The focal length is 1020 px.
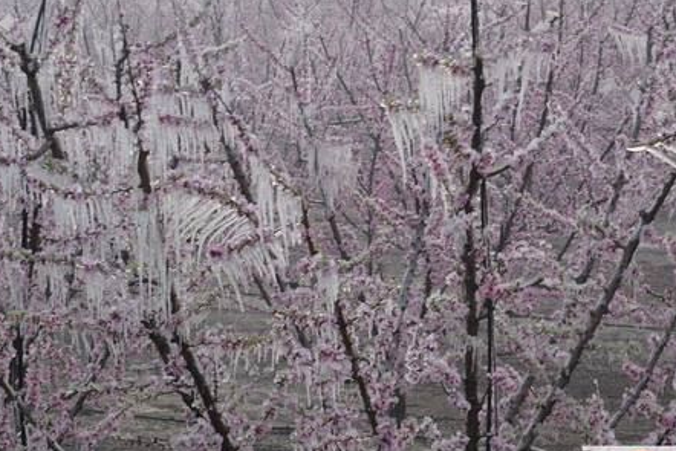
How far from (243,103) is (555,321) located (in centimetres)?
808

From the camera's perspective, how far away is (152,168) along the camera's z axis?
331 centimetres

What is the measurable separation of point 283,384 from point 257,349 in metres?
0.91

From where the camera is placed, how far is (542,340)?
15.4 ft

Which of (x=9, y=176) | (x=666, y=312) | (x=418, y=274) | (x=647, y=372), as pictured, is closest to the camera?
(x=9, y=176)

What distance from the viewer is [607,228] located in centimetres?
423

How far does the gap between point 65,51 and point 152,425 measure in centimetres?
568

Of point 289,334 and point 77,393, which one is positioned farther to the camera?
point 77,393

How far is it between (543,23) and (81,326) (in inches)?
80.2

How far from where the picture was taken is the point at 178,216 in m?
2.92

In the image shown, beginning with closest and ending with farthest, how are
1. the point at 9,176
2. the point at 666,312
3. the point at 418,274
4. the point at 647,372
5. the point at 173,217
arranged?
the point at 173,217
the point at 9,176
the point at 647,372
the point at 666,312
the point at 418,274

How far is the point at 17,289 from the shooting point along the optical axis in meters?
3.96

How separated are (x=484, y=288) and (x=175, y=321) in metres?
1.03

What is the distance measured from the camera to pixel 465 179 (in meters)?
3.73

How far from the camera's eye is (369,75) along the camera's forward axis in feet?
38.0

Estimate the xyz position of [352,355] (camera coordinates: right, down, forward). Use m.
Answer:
(0.05, 0.49, 3.83)

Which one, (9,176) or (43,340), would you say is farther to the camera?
(43,340)

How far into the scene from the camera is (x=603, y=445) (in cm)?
428

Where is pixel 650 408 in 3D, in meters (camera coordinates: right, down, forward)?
(1.36, 0.80, 4.41)

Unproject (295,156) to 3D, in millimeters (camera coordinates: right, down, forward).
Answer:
(-388, -635, 9491)

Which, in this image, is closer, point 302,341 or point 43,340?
point 43,340

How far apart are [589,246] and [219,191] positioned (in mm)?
3000

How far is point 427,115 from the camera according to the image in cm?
313
